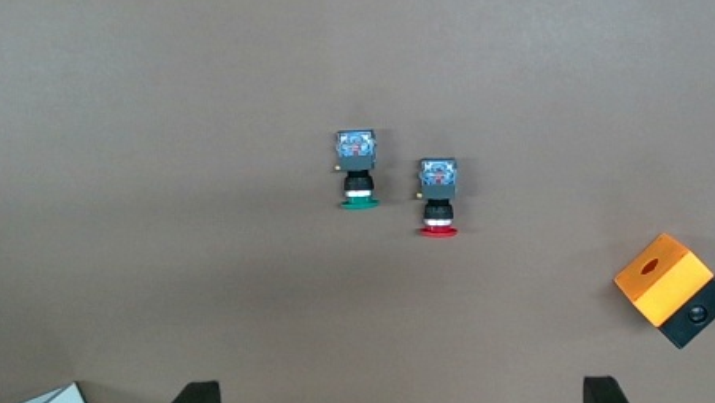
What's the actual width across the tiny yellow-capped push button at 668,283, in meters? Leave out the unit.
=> 0.088
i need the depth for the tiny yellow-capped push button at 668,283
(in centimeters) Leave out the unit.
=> 55.8
